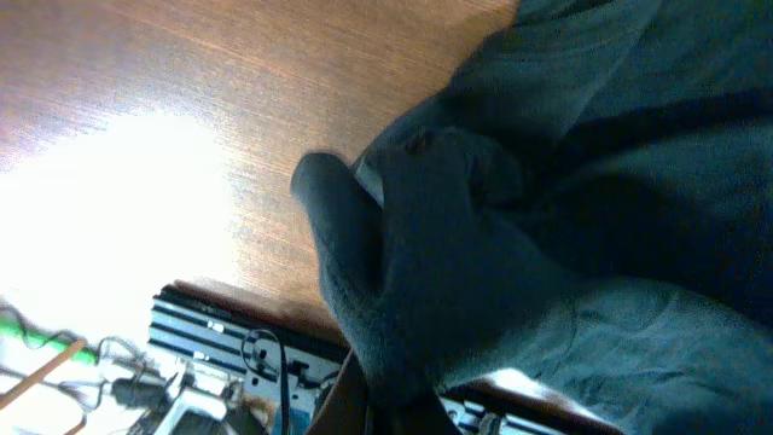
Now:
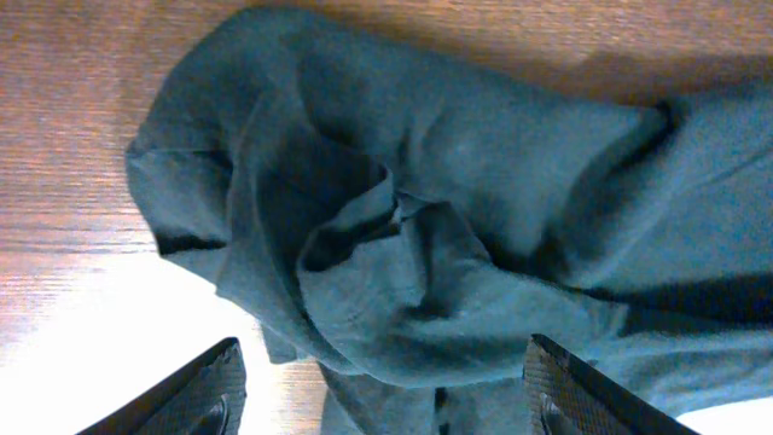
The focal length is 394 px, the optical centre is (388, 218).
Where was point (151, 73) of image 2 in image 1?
out of view
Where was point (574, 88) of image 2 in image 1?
out of view
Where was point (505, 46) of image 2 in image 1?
out of view
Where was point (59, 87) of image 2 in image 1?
out of view
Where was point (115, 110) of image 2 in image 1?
out of view
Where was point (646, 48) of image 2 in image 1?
out of view
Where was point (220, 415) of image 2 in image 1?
on the gripper
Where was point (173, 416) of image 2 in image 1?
on the gripper
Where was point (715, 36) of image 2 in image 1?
out of view
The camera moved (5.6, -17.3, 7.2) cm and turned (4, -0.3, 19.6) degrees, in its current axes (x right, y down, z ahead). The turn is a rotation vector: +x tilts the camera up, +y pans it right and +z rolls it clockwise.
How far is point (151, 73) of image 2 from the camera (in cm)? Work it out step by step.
In image 1: out of view, so can't triangulate
Estimated depth ≈ 16.5 cm
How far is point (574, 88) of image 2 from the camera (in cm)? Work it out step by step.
In image 1: out of view, so can't triangulate
Estimated depth ≈ 17.5 cm
